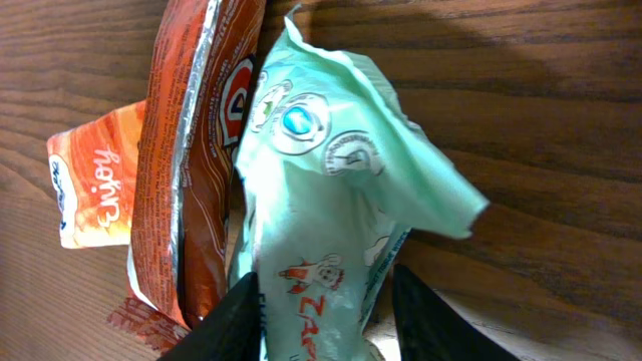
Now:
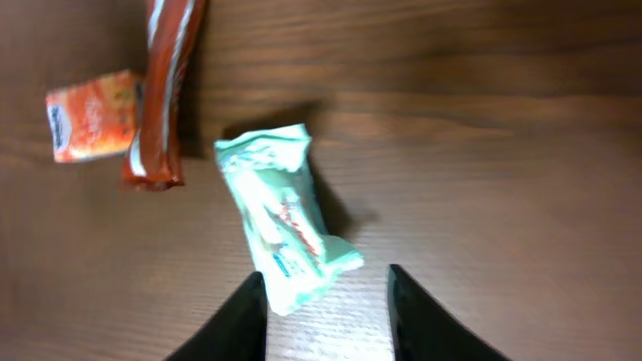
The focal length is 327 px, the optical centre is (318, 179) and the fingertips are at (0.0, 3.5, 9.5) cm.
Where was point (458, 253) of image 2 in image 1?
out of view
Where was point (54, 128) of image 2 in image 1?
[58, 193]
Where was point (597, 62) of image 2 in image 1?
out of view
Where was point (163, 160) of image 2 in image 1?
[173, 298]
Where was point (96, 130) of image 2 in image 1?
[112, 204]
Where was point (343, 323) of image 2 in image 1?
out of view
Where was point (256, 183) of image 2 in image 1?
out of view
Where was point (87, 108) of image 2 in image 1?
[98, 163]
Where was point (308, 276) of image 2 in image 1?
out of view
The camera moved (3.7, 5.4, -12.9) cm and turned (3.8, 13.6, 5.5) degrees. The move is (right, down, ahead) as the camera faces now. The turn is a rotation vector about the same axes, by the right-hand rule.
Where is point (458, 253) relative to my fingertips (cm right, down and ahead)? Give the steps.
Match in image 1: out of view, so can't triangulate
Depth ≈ 20.2 cm
Right of the camera ≈ 8.8 cm
Down from the camera ≈ 4.6 cm
Offset = (right, down, depth) - fingertips = (8.8, 4.6, 20.2) - (0.0, 3.5, 9.5) = (8.8, 1.1, 10.7) cm
Between the fingers? no
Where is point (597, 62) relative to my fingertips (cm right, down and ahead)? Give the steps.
Match in image 1: out of view, so can't triangulate
Depth ≈ 18.1 cm
Right of the camera ≈ 15.7 cm
Down from the camera ≈ -6.5 cm
Offset = (right, down, depth) - fingertips = (15.7, -6.5, 18.1) - (0.0, 3.5, 9.5) = (15.7, -10.0, 8.6) cm
Between the fingers? no
